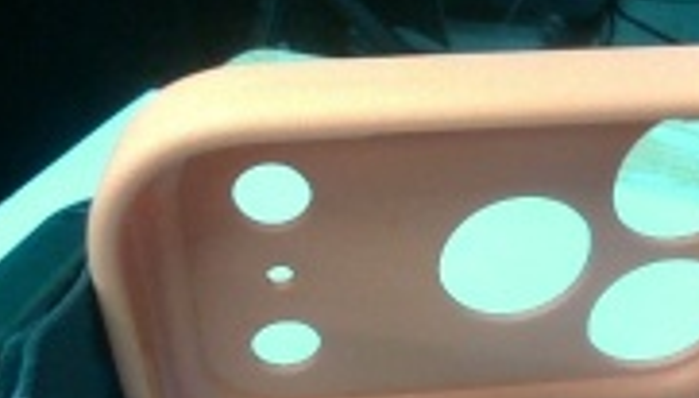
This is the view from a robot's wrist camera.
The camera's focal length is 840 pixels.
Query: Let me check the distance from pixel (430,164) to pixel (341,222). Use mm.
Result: 10
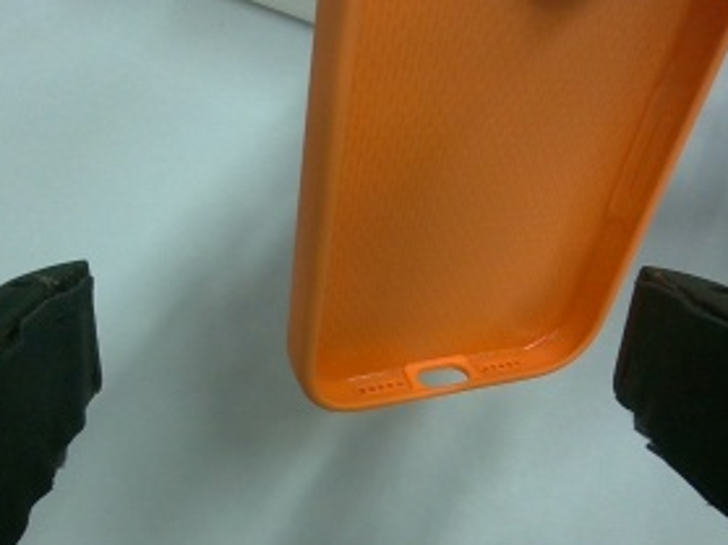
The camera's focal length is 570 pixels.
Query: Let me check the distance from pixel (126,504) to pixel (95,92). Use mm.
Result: 202
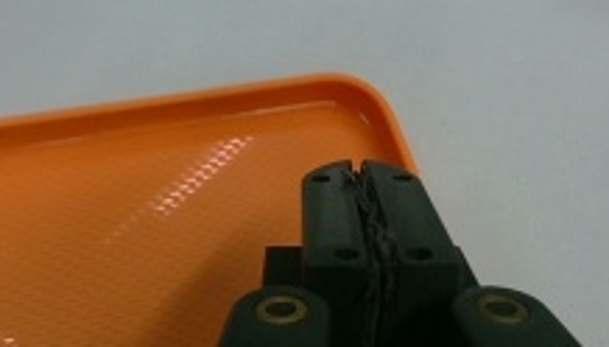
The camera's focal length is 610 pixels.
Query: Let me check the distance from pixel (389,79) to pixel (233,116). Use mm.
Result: 43
